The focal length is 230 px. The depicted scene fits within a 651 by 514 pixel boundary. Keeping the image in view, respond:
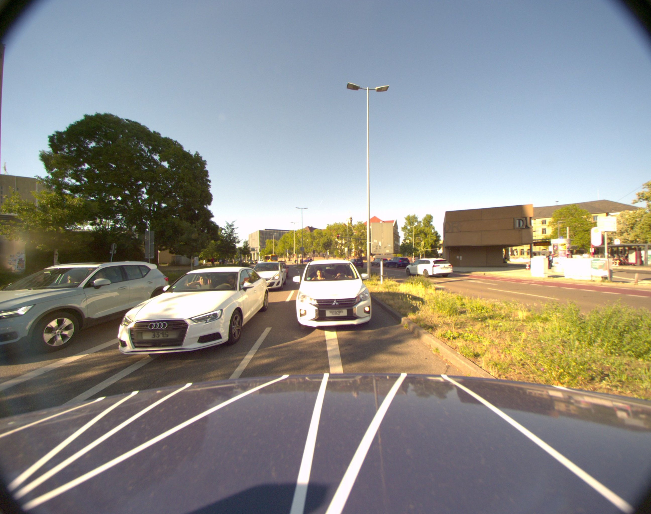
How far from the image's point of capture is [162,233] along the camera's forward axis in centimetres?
2790

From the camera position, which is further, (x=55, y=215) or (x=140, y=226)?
(x=140, y=226)

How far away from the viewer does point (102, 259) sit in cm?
3240

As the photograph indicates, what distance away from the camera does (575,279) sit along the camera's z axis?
13784 mm

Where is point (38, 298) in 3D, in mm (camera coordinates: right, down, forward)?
(-5437, 722, 4303)

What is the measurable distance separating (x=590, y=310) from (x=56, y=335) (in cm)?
1323

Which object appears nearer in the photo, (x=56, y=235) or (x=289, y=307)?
(x=289, y=307)

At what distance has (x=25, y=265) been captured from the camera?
1337 centimetres

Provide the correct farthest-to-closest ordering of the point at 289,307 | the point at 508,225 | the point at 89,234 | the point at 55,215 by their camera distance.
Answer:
the point at 508,225 → the point at 89,234 → the point at 55,215 → the point at 289,307

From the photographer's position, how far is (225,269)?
28.1m

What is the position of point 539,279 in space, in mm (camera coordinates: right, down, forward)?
(13132, 1263, 14088)

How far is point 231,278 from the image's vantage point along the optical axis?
523cm

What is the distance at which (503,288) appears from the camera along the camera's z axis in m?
11.2

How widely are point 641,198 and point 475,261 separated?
63729 mm

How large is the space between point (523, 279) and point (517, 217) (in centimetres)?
1693

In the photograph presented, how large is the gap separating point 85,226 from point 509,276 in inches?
1016

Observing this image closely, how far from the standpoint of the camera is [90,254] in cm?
2922

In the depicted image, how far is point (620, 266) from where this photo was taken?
27711mm

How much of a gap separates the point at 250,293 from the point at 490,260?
36347 mm

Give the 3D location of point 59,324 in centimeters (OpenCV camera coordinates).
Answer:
(-496, 120, 425)

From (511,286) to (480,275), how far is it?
800 cm

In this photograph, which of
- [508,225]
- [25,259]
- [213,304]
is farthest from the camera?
[508,225]
